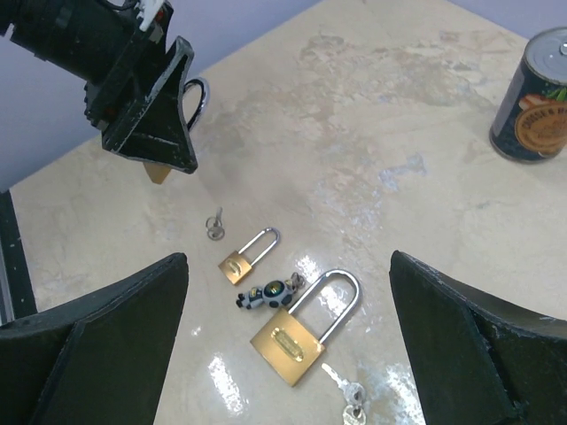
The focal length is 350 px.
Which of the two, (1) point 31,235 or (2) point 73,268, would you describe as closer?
(2) point 73,268

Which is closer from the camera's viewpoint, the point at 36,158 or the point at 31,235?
the point at 31,235

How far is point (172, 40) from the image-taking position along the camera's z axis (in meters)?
0.52

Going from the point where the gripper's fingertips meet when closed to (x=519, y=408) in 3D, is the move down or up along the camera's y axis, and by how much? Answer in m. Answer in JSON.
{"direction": "down", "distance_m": 0.020}

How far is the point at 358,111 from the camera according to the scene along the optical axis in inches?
17.78

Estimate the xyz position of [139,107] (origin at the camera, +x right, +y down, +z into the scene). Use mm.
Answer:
(-109, -80, 250)

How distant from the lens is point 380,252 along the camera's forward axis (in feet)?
1.17

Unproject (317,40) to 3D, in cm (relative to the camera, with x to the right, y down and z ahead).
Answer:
(4.2, -27.5, 53.7)

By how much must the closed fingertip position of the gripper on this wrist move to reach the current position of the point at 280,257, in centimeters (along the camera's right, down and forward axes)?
(-0.9, 2.4, 22.6)

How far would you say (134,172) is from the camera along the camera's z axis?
0.48 m

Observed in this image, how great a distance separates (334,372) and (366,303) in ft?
0.23

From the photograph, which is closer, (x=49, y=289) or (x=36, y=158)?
(x=49, y=289)

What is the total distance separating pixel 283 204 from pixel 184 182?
0.456ft

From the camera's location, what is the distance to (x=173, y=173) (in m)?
0.46

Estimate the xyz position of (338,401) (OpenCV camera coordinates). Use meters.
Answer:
(0.042, 0.159, 0.300)

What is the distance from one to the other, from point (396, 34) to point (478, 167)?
25.6 cm

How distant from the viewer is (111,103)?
0.846 feet

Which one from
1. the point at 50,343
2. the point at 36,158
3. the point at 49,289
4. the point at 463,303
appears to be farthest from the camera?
the point at 36,158

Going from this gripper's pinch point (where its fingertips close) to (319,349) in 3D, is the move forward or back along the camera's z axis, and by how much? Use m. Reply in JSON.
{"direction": "forward", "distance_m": 0.161}

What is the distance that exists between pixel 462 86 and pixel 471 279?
256 mm

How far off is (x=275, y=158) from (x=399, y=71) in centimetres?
21.1

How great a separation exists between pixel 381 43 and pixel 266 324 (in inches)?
16.76

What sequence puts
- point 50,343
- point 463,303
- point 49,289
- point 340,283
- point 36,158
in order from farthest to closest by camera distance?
point 36,158 > point 49,289 > point 340,283 > point 463,303 > point 50,343

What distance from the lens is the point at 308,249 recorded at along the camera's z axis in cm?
37.3

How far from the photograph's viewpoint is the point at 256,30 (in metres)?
0.58

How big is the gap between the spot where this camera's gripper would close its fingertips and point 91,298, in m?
0.08

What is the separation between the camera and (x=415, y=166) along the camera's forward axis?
39.6cm
